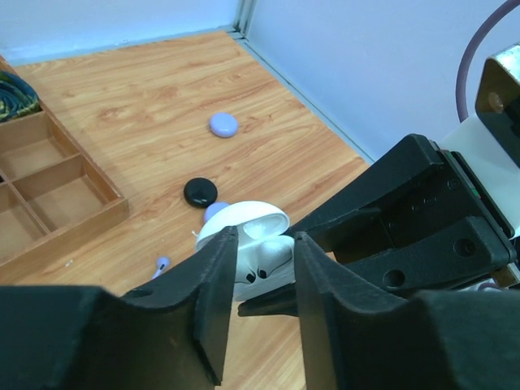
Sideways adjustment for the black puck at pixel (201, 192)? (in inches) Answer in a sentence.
Measured sideways from the fingers, the position of the black puck at pixel (201, 192) is 3.8 inches left.
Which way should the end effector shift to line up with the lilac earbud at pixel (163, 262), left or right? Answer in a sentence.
To grasp the lilac earbud at pixel (163, 262), the jaws have to slide left.
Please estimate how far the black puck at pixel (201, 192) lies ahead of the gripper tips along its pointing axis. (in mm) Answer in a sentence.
Along the gripper's pointing direction, the black puck at pixel (201, 192) lies ahead of the fingertips by 213 millimetres.
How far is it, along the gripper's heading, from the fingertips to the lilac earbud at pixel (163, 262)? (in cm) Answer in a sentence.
Moving straight along its axis, the tool tip reaches the level of the lilac earbud at pixel (163, 262) after 10.6 centimetres.
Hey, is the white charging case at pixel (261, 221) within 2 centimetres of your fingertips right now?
Yes.
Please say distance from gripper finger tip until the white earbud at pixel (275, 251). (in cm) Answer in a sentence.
From the fingertips, the distance to the white earbud at pixel (275, 251) comes to 0.9 centimetres.
